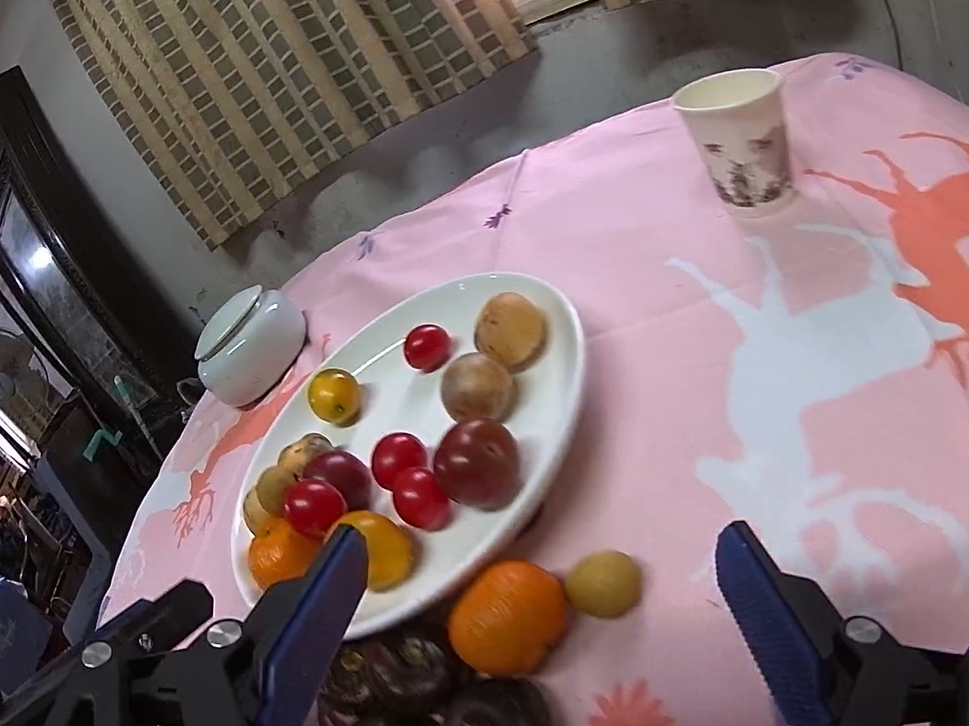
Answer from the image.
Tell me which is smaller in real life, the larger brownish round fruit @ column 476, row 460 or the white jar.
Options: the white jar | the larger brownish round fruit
the larger brownish round fruit
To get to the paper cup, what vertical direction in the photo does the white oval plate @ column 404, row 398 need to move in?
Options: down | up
up
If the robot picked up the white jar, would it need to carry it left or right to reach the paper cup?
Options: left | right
right
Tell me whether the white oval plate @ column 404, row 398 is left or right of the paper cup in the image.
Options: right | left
left
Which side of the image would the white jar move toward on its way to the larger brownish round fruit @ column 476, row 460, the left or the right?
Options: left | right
right
